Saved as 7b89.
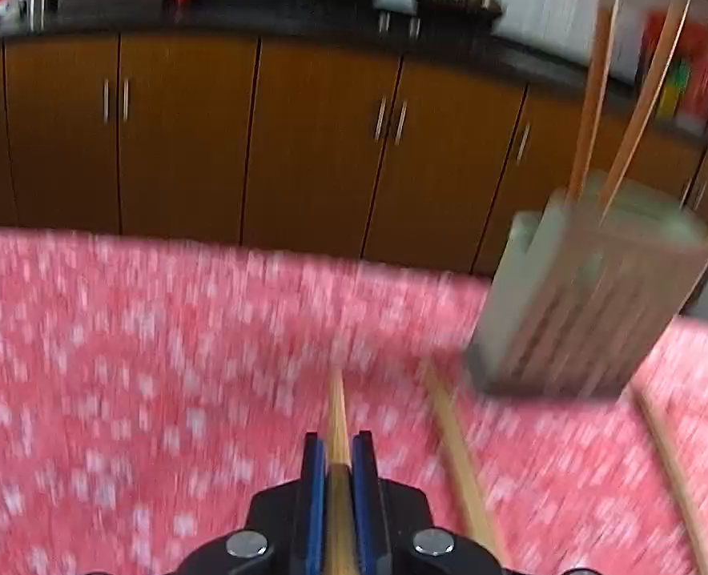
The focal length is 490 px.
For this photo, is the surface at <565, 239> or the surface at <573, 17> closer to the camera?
the surface at <565, 239>

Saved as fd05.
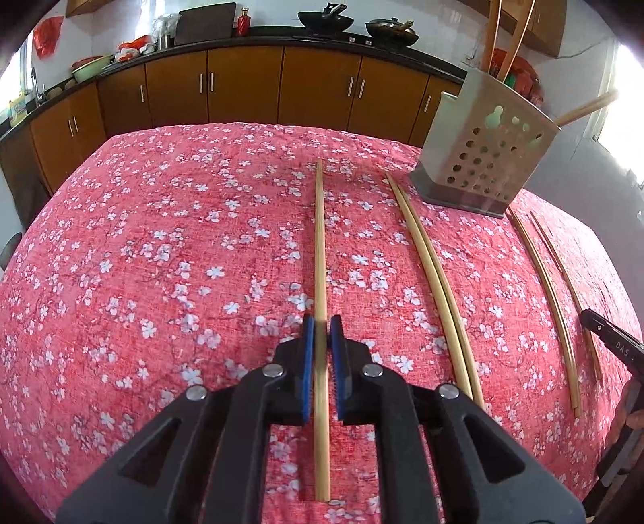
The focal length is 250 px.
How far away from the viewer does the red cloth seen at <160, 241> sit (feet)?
About 0.5 feet from the camera.

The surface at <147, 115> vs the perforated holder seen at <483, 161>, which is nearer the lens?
Closer: the perforated holder seen at <483, 161>

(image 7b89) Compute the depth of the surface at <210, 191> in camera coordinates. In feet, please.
Maybe 4.6 feet.

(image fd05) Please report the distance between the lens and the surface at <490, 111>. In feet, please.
Its depth is about 0.5 feet.

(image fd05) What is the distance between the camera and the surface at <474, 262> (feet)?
It's 0.6 feet away.

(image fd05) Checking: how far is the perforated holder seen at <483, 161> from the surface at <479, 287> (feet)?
I'd say 0.4 feet.

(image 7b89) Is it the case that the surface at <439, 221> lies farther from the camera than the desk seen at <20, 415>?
yes

